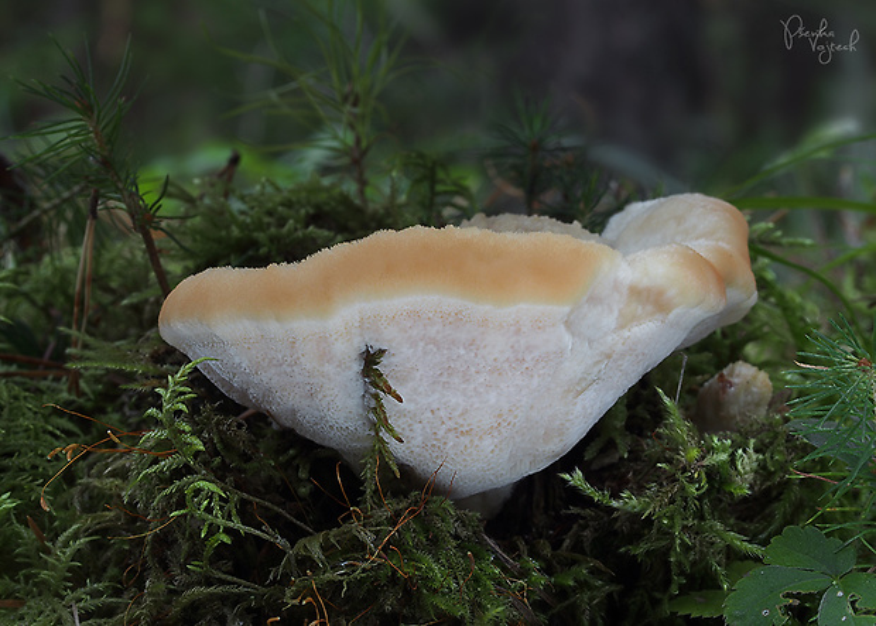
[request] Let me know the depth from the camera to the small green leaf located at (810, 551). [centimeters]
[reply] Close to 14.4 centimeters.
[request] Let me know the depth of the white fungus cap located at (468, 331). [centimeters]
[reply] Close to 12.7 centimeters.
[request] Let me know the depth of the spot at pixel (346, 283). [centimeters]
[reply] Close to 12.3 centimeters.
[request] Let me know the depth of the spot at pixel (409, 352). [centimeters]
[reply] Close to 13.1 centimeters.
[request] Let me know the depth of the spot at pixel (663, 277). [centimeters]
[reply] Close to 13.2 centimeters.
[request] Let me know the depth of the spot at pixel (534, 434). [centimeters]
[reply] Close to 14.6 centimeters.
